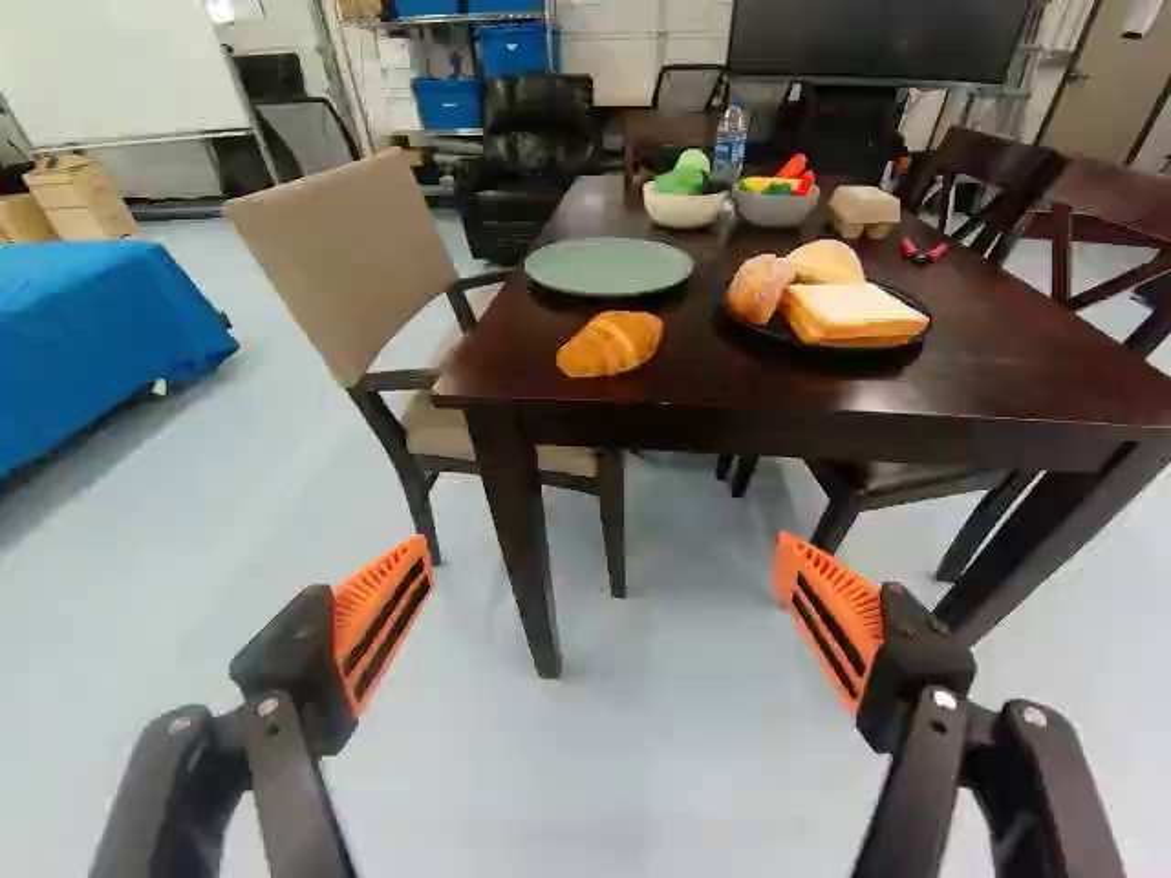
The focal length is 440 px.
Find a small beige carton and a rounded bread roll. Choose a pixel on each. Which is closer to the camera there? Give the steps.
Small beige carton: at (864, 213), depth ~ 78.5 cm
Rounded bread roll: at (760, 289), depth ~ 51.6 cm
Depths: 51.6 < 78.5
Closer: rounded bread roll
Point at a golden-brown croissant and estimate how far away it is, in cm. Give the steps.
Position in the image: (610, 342)
Edge pixels: (564, 344), (659, 344)
Apparent span = 659 - 564 = 95 px
Real span ~ 10.4 cm
Distance from the camera = focal length * real span / apparent span = 440 * 10.4 / 95 = 48.2 cm
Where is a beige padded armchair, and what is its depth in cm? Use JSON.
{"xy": [337, 247], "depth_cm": 67.1}
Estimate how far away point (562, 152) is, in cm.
280.7
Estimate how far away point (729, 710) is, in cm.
86.6
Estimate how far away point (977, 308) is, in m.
0.581
